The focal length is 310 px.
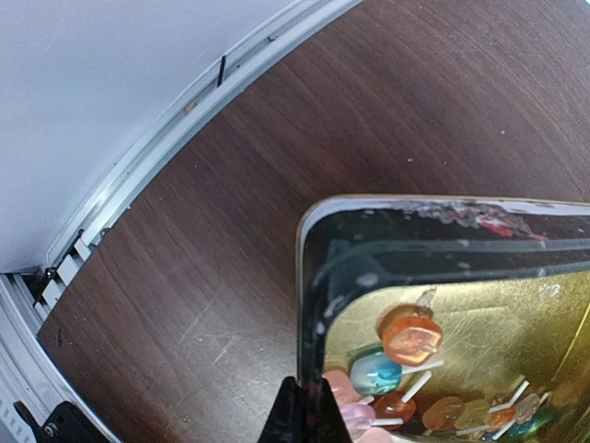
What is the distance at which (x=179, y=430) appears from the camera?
0.576 feet

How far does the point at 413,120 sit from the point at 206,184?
0.14 metres

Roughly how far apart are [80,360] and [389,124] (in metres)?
0.28

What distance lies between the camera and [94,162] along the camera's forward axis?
198 millimetres

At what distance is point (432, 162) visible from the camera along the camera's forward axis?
0.19 m

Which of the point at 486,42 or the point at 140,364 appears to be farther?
the point at 486,42

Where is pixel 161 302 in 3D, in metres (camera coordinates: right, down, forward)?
(-0.091, 0.046, 0.183)

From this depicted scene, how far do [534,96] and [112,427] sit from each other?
43.5 centimetres

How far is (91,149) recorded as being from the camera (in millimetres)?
185

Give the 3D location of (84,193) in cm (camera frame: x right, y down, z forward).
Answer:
(-18.0, -3.1, 21.1)

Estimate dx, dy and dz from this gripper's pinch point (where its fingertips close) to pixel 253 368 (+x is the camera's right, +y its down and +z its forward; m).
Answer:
(-0.032, 0.033, 0.087)

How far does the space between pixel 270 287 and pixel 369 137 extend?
113mm

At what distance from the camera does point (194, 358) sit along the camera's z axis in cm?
18.0

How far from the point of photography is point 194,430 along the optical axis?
176 millimetres

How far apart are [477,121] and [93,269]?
296 millimetres

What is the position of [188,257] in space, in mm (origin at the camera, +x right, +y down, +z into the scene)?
(-71, 17, 185)

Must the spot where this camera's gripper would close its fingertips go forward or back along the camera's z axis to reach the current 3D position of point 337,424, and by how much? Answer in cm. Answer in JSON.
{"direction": "back", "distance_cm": 2.8}

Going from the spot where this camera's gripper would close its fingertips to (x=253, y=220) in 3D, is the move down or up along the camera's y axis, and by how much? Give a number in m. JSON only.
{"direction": "up", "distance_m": 0.059}

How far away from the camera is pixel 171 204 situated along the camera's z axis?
187mm

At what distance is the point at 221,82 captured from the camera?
237 mm

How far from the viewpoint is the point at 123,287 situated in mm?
183

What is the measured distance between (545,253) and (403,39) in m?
0.20

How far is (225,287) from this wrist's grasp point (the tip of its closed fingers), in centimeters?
10.4
